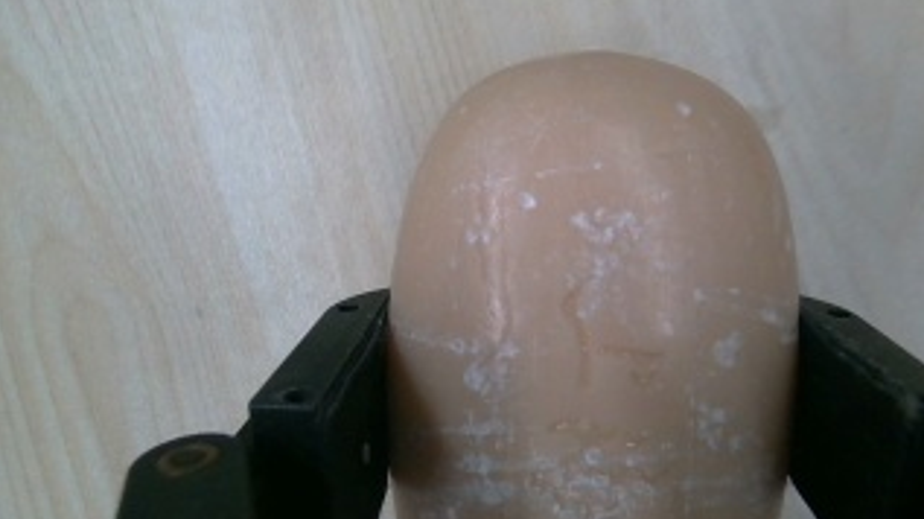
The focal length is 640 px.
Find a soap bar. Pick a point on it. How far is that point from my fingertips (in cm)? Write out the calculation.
Where the fingertips would meet: at (570, 322), depth ≈ 11.2 cm
Soap bar: at (593, 310), depth ≈ 6.8 cm
Ahead = object depth − fingertip depth = 6.8 − 11.2 = -4.4 cm
Right of the fingertips ≈ -0.1 cm
Down from the fingertips ≈ -0.4 cm
Straight-line distance = √(ahead² + right² + down²) = √((-4.4)² + (-0.1)² + (-0.4)²) = 4.4 cm
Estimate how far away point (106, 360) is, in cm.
13.0
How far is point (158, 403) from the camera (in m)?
0.130
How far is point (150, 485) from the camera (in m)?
0.060
